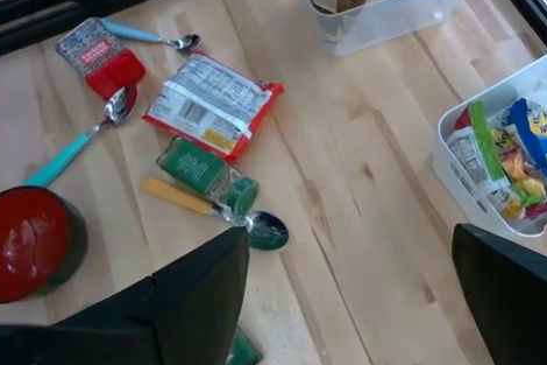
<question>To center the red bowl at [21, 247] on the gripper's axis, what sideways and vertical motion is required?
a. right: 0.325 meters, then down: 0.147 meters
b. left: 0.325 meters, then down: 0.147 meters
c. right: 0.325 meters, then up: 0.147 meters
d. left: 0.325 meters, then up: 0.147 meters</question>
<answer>b.</answer>
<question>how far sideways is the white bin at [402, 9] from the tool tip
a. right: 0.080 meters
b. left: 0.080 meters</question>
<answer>a.</answer>
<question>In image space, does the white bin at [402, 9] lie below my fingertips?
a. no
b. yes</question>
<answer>a.</answer>
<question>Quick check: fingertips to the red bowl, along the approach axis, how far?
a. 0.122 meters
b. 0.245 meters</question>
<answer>b.</answer>
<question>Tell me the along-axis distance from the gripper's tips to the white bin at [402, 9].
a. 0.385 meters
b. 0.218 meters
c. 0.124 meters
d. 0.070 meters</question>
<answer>a.</answer>
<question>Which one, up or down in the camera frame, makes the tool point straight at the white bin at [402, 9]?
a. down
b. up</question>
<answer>b.</answer>
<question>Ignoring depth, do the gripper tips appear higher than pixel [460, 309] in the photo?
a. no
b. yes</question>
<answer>b.</answer>
